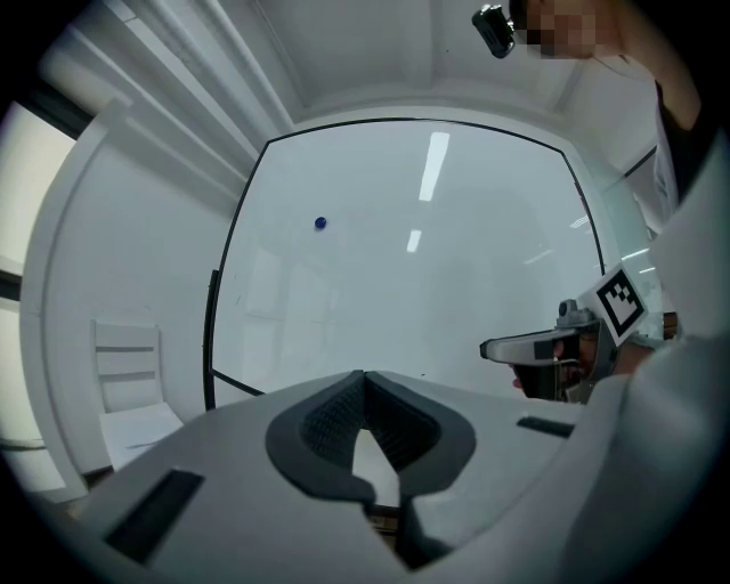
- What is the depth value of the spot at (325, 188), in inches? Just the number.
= 17.4
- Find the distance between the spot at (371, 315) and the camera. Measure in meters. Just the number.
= 0.362
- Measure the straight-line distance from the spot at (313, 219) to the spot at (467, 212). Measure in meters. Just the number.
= 0.388
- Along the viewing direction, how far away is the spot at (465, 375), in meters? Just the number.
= 0.305
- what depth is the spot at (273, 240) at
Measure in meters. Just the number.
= 0.445
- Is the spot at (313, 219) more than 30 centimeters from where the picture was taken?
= yes
